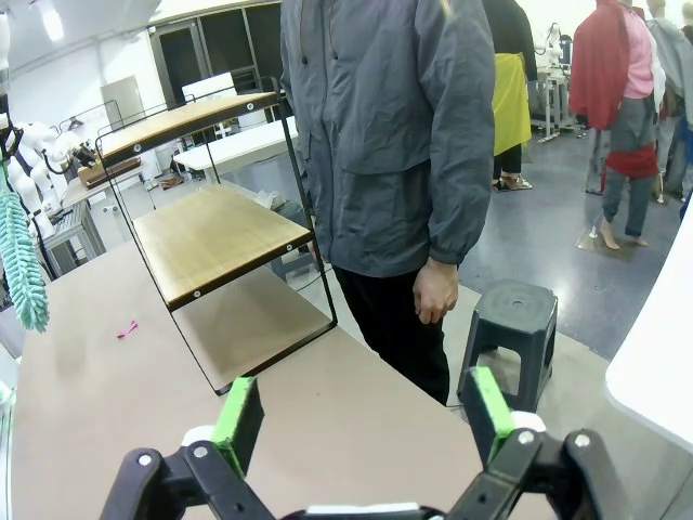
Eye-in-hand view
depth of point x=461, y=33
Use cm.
The camera is 44.7cm from point x=461, y=33.
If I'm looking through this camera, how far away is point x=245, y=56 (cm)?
The camera is 634.5cm from point x=245, y=56.
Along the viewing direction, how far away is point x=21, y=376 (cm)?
59.7cm or so.
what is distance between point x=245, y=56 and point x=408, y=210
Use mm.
Looks like 7174mm.
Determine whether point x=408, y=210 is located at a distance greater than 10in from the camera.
Yes
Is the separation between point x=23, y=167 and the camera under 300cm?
Yes
